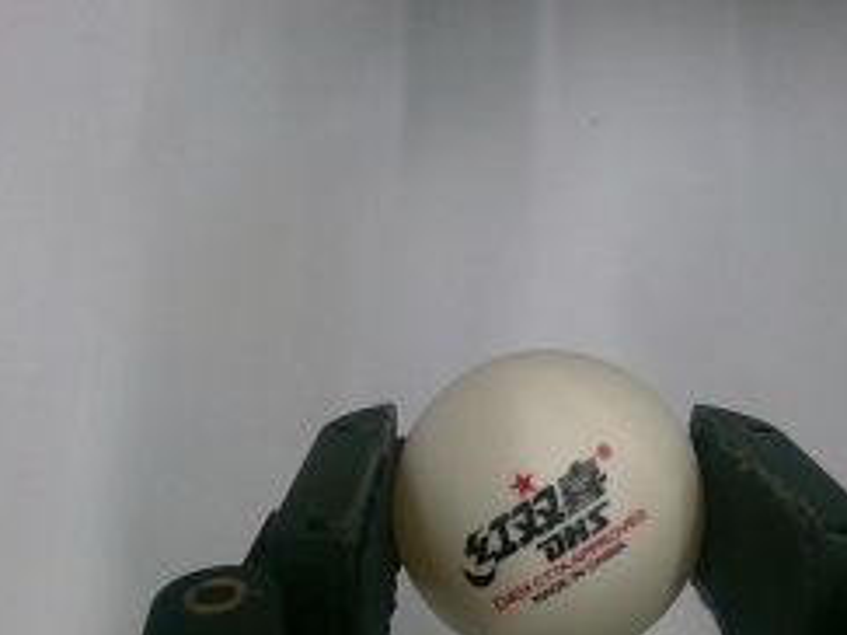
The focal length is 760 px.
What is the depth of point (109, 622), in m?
0.22
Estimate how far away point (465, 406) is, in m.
0.09
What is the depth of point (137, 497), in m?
0.22
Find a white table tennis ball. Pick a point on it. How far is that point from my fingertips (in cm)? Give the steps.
Where the fingertips would meet: pixel (546, 462), depth ≈ 11.2 cm
White table tennis ball: pixel (545, 476), depth ≈ 8.2 cm
Ahead = object depth - fingertip depth = 8.2 - 11.2 = -3.0 cm
Right of the fingertips ≈ -0.3 cm
Down from the fingertips ≈ 0.0 cm
Straight-line distance = √(ahead² + right² + down²) = √((-3.0)² + (-0.3)² + 0.0²) = 3.0 cm
